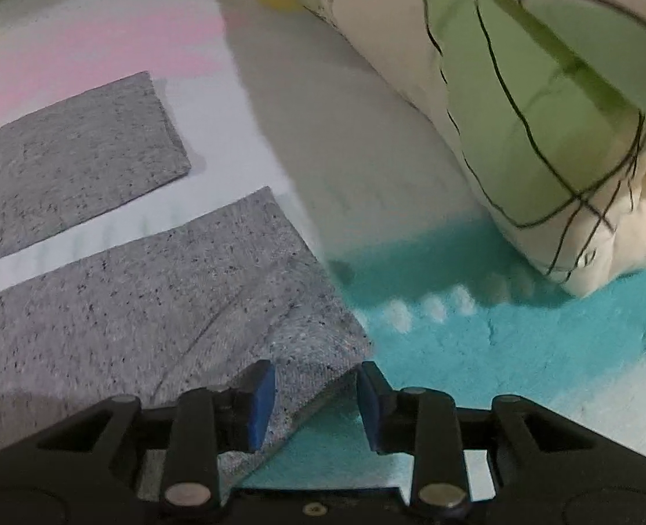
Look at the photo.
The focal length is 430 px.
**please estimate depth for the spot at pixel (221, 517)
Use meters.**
about 0.052 meters

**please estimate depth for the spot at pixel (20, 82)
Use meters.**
about 0.260 meters

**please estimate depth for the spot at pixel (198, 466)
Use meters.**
about 0.062 meters

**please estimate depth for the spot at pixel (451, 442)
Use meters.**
about 0.071 meters

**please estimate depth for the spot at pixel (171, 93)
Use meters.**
about 0.223 meters

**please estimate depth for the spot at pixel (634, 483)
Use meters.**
about 0.049 meters

